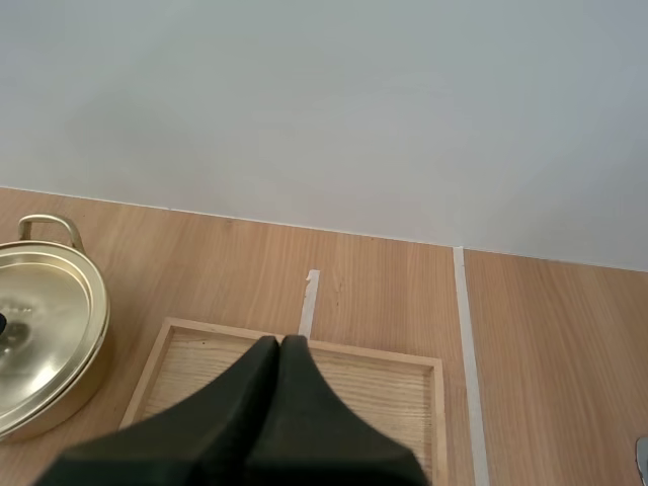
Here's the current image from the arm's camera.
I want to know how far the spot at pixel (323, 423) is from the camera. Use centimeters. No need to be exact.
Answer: around 7 centimeters
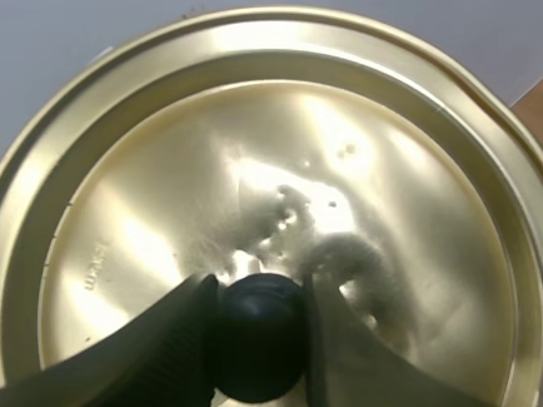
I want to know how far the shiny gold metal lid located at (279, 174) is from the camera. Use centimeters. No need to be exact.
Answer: around 15 centimeters
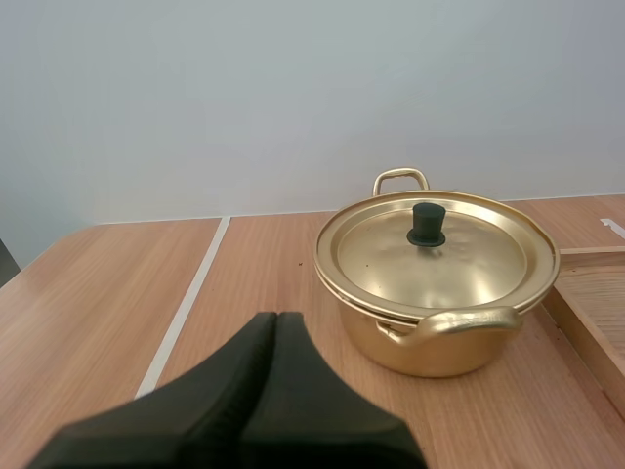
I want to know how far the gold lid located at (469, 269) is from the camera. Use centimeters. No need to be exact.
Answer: around 25 centimeters
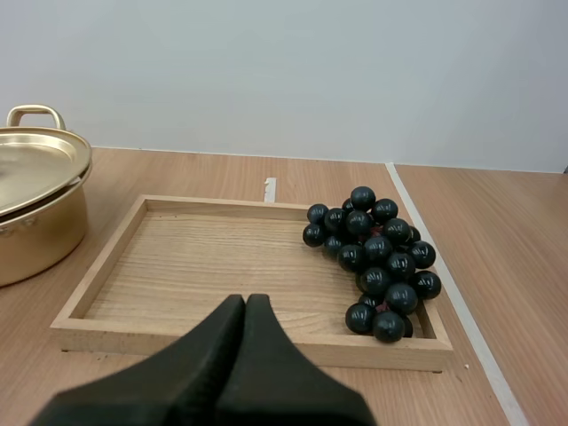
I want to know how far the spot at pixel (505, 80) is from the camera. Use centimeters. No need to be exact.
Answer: around 42 centimeters
